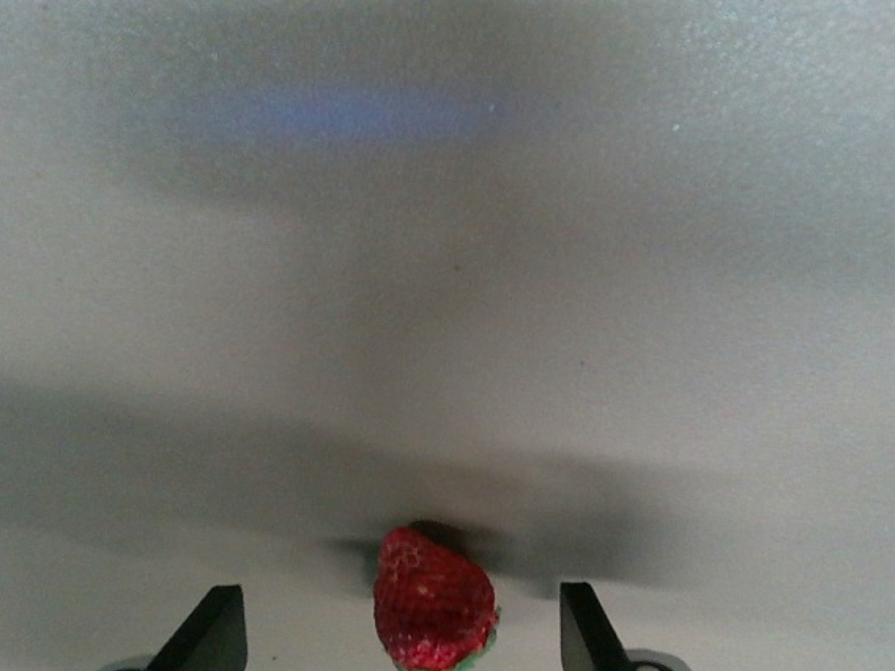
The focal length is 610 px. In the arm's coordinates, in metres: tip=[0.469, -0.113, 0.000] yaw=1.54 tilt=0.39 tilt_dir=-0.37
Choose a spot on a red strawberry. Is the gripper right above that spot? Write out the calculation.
Red strawberry: at (434, 597)
Going straight down, the gripper lands at: (403, 602)
Offset right in the image ≈ 0.011 m
Offset up in the image ≈ 0.014 m
Image right, in the arm's axes = (cos(yaw), sin(yaw)) = (cos(1.54), sin(1.54)) = (0.031, 1.000)
Image up, in the arm's axes = (-sin(yaw), cos(yaw)) = (-1.000, 0.031)
Move = offset right × image right + offset up × image up = 0.011 × (0.031, 1.000) + 0.014 × (-1.000, 0.031) = (-0.014, 0.011) m
Target = tip + move = (0.469, -0.113) + (-0.014, 0.011) = (0.455, -0.102) m
Distance to move = √((-0.014)² + 0.011²) = 0.018 m
Lined up (within 0.02 m)? 0.018 < 0.02, so yes
